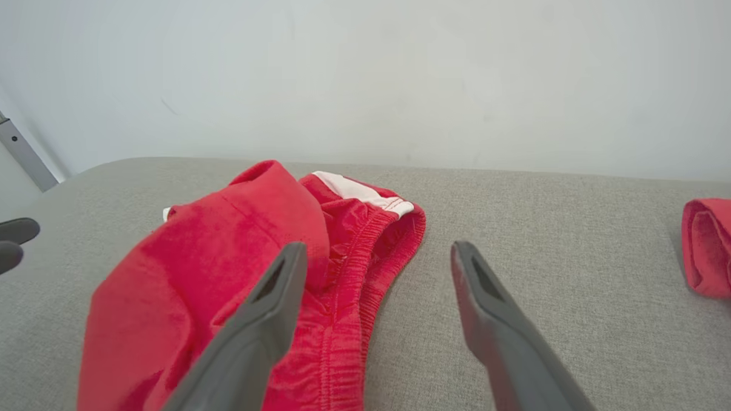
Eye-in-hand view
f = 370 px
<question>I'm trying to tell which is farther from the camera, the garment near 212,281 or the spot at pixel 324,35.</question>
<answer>The spot at pixel 324,35 is the more distant one.</answer>
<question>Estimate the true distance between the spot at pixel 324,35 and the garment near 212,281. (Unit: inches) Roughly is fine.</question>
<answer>Roughly 16 in.</answer>
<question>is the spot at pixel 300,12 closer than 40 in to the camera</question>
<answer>yes</answer>
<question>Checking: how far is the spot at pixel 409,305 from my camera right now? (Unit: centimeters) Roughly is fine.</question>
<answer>Roughly 23 cm.</answer>
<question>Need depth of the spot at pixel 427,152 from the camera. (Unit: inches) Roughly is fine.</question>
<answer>21 in from the camera.</answer>
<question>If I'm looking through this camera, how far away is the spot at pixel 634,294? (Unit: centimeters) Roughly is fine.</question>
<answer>Maybe 20 cm.</answer>
